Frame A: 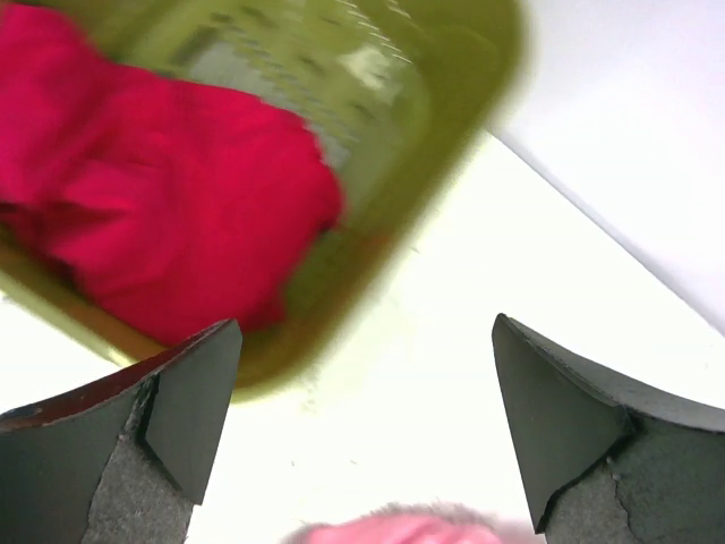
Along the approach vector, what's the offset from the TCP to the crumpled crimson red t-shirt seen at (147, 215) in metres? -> 0.151 meters
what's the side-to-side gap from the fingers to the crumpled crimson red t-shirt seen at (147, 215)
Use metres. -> left 0.155 meters
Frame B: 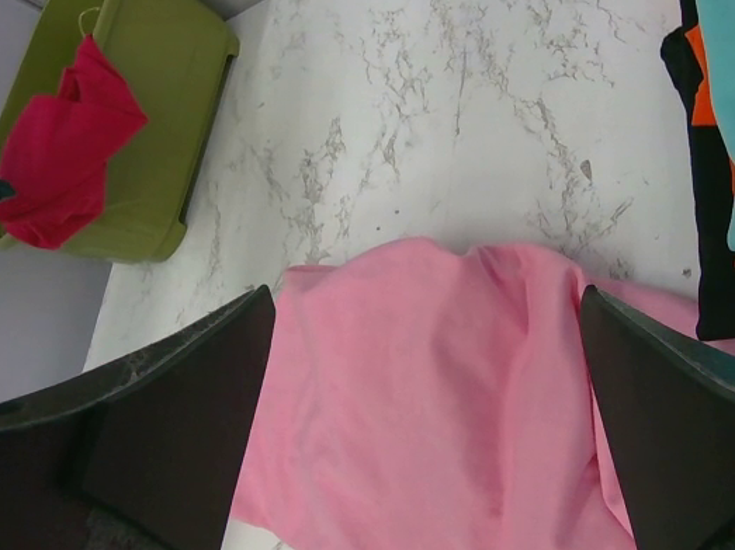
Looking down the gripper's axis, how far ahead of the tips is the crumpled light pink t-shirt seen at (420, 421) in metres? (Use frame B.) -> 0.044 meters
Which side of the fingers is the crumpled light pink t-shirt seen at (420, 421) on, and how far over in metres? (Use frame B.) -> left 0.004 meters
